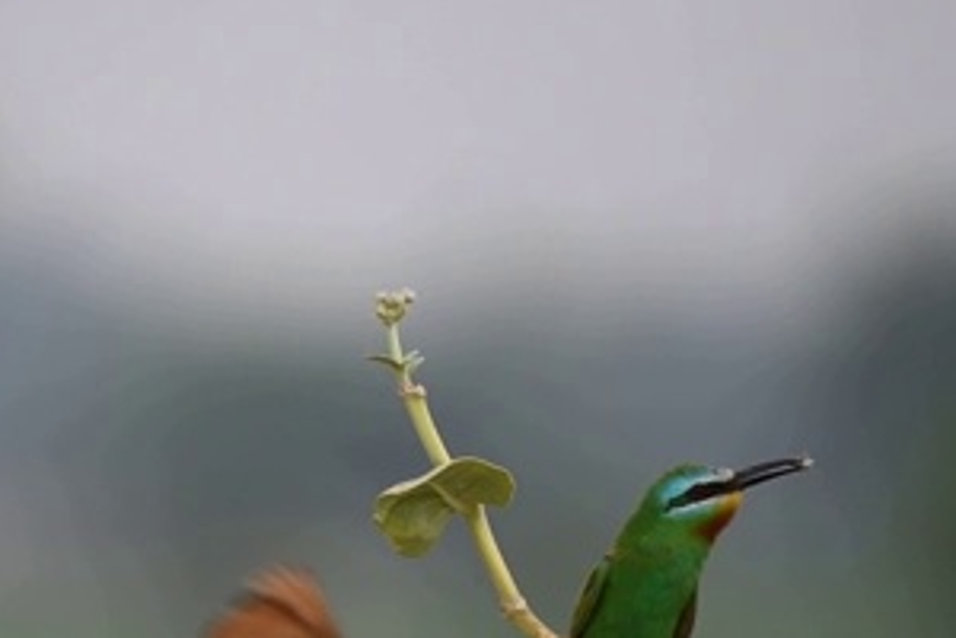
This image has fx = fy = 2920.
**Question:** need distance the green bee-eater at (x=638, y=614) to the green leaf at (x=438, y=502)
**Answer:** ~0.16m.

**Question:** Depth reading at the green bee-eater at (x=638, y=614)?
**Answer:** ~1.61m.

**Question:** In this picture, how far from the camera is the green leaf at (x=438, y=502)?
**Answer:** ~1.52m.

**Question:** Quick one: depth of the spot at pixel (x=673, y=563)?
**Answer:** ~1.60m.

